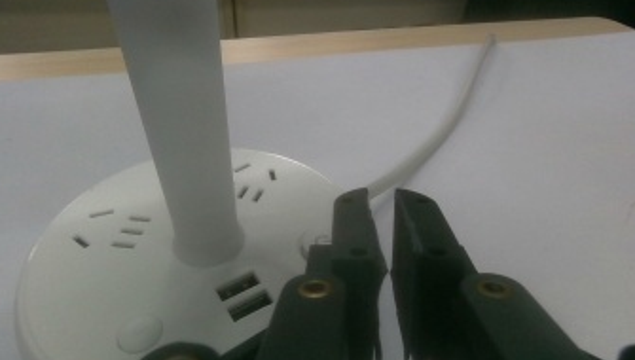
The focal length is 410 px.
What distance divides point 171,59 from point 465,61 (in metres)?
0.307

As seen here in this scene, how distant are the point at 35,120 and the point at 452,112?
25.7 cm

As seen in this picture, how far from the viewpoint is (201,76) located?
0.100 metres

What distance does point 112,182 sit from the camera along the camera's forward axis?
0.164 metres

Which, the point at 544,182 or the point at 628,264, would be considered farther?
the point at 544,182

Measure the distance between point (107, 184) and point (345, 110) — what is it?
0.512 ft

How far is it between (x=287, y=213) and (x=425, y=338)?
0.288 feet

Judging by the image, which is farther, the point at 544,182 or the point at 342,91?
the point at 342,91

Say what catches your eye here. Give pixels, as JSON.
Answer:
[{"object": "small button", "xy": [311, 245]}]

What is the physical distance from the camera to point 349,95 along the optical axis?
0.288 m

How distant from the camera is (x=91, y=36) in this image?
1232mm

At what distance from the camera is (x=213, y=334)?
0.116 metres

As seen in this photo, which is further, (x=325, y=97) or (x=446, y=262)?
(x=325, y=97)

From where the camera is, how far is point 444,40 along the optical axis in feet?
1.388

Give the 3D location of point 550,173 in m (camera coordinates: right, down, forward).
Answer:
(0.137, -0.004, 0.233)

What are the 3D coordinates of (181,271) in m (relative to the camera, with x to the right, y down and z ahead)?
(-0.043, 0.029, 0.132)

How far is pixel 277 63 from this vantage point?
1.057ft

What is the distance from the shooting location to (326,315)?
0.061 meters
